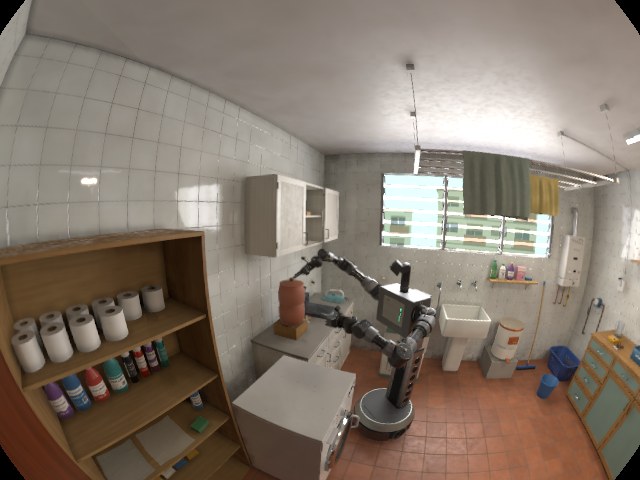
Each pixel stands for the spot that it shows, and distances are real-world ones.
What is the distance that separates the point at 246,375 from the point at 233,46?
7.309 feet

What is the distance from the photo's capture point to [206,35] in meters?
0.60

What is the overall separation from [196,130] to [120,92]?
526mm

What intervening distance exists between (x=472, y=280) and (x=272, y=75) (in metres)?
2.86

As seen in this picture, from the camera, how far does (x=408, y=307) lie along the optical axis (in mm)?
1300

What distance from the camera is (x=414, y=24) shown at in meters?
0.55

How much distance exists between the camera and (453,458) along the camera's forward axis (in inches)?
40.49

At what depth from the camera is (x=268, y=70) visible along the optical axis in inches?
38.01

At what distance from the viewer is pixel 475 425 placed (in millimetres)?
1310

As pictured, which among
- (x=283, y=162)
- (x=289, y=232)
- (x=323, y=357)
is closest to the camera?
(x=289, y=232)

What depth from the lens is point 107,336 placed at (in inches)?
20.23

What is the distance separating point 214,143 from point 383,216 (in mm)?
2139

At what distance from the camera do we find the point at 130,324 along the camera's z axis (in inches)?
26.10

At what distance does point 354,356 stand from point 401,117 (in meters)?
2.83

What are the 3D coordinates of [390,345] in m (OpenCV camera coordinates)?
(0.332, 0.496, 0.965)

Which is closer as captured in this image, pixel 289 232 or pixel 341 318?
pixel 341 318

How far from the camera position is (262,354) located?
5.498ft

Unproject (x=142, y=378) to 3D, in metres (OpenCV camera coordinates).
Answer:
(-0.871, 0.680, 0.737)

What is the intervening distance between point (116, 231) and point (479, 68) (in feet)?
6.14

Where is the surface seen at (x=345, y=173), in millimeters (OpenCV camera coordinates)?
(325, -847, 2823)

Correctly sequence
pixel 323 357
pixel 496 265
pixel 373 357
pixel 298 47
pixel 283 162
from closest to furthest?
pixel 298 47 → pixel 323 357 → pixel 283 162 → pixel 496 265 → pixel 373 357

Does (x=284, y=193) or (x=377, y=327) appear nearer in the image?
(x=284, y=193)

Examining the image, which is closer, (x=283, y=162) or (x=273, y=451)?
(x=273, y=451)
